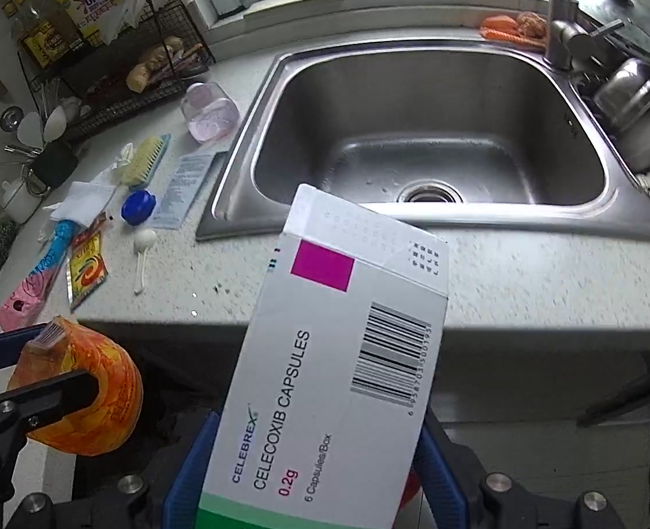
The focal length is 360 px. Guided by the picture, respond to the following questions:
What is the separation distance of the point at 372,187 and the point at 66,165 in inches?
22.66

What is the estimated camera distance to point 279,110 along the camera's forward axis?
1.493 feet

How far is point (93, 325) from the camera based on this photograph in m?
0.32

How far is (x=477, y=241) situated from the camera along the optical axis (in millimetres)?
252

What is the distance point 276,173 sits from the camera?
43.4cm

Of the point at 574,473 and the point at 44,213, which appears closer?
the point at 44,213

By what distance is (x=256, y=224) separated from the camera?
31.1 cm

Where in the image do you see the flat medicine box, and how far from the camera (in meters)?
(328, 389), 0.092 meters

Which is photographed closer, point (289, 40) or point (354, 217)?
point (354, 217)

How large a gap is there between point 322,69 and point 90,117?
461 mm

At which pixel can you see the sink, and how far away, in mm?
(427,118), 562 mm

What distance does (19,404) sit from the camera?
3.31 inches

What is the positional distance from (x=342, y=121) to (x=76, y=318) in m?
0.51

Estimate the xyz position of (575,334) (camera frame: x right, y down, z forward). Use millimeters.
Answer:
(180, 42, 201)

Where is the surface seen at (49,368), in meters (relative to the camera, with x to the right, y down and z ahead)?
(-0.124, 0.041, 0.118)

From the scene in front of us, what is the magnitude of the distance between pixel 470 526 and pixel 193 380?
1.995ft

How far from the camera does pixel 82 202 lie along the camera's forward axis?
1.364 feet

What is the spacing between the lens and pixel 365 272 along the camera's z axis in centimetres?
11.0

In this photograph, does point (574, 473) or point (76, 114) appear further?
point (574, 473)
